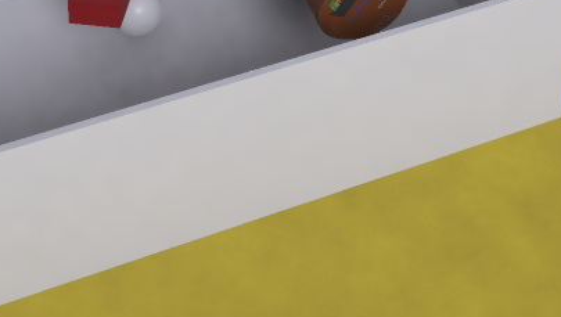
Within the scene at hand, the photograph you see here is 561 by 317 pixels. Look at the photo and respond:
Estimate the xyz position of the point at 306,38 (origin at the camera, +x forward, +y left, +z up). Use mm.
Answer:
(761, -20, 91)

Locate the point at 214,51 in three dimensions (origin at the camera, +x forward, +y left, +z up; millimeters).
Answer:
(755, 50, 80)

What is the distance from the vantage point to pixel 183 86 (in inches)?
28.73

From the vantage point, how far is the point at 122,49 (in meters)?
0.761

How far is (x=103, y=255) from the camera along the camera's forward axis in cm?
61.3

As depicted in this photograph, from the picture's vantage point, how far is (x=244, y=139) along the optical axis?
1.939ft

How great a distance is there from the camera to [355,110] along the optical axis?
2.004 feet

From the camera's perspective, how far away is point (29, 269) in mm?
597

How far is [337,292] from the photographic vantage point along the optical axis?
1.984 feet

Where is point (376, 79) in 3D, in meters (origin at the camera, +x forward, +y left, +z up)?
(0.599, -0.057, 0.047)

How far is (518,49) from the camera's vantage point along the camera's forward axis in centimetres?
63.0

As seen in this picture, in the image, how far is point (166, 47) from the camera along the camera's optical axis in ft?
2.494
